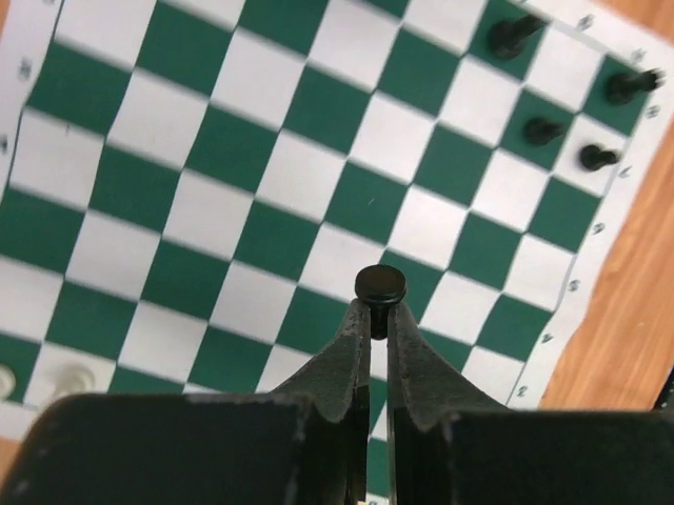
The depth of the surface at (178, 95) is 0.234 meters.
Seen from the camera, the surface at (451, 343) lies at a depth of 0.265 meters.
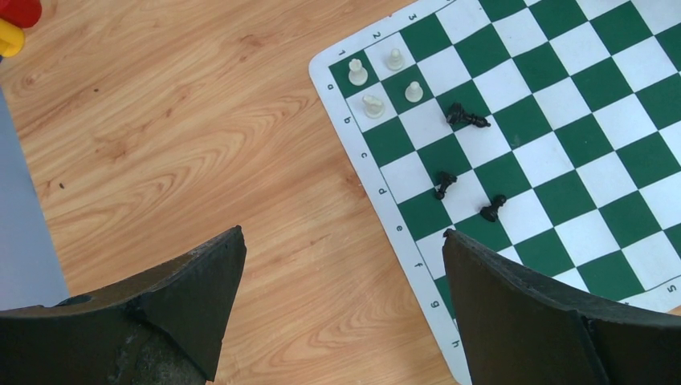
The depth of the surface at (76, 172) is 0.368 meters.
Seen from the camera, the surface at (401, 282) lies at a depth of 0.307 meters.
